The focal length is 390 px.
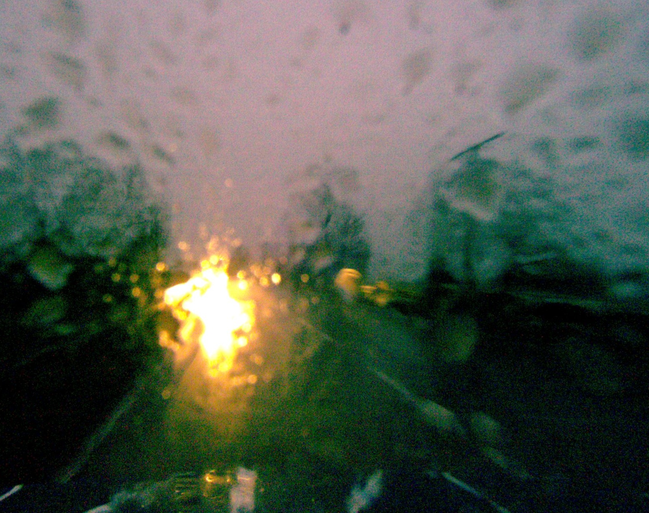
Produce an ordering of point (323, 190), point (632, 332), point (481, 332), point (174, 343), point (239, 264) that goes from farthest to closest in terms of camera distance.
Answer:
point (239, 264), point (323, 190), point (481, 332), point (174, 343), point (632, 332)

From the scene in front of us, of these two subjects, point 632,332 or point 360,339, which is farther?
point 360,339

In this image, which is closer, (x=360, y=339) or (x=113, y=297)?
(x=360, y=339)

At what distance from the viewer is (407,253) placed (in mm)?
20954

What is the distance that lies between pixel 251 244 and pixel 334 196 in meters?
20.5

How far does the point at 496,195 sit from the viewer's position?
39.0 metres

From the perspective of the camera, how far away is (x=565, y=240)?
36.9 meters

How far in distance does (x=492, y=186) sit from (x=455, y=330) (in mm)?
31969

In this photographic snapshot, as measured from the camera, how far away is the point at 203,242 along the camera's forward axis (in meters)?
3.07

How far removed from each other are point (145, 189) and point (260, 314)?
27195 millimetres

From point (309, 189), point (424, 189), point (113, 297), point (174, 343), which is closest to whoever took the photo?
point (174, 343)

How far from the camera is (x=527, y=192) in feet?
131

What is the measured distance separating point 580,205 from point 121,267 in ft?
127

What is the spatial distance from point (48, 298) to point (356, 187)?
5336cm

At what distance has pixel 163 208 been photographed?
87.9ft

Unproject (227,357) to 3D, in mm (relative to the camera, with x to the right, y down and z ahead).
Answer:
(-1860, 1912, 6992)

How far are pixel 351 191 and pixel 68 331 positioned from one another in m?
54.7

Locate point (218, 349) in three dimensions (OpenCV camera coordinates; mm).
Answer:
(-2223, 1925, 7642)

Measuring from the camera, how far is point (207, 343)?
8.49 metres

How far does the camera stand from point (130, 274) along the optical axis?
2791cm

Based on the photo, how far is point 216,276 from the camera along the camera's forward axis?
106 feet

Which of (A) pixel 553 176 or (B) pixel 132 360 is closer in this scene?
(B) pixel 132 360

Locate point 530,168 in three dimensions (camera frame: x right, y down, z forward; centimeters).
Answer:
(1724, -753, 3847)
